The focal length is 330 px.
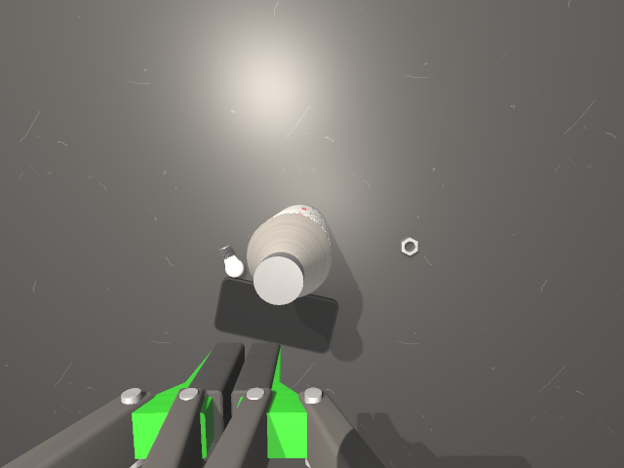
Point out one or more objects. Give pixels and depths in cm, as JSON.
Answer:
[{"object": "bulb", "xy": [232, 262], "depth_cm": 39.4}, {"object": "nut", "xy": [412, 249], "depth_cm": 39.9}, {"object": "bottle", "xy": [285, 268], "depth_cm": 19.6}, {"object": "phone", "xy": [275, 322], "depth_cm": 41.5}]

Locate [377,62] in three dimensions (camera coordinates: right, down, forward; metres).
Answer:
(0.075, -0.194, 0.374)

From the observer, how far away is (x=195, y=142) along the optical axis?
0.394 metres

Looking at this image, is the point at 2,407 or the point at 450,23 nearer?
the point at 450,23

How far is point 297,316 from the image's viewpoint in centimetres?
41.3

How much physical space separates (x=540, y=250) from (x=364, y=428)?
0.321 metres

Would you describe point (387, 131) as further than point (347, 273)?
No

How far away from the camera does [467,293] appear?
41.1 cm

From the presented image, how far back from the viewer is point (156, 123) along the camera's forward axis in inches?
15.42

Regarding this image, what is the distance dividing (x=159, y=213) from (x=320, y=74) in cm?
25.5

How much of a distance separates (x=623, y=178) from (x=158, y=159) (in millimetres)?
550

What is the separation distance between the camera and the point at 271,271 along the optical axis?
19.6 centimetres

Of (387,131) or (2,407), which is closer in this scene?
(387,131)

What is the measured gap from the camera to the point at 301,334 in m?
0.417

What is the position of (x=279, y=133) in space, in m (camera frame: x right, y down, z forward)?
(-0.039, -0.119, 0.389)

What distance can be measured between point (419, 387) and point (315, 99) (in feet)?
1.263

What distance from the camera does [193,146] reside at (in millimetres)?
394

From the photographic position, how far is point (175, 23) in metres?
0.375
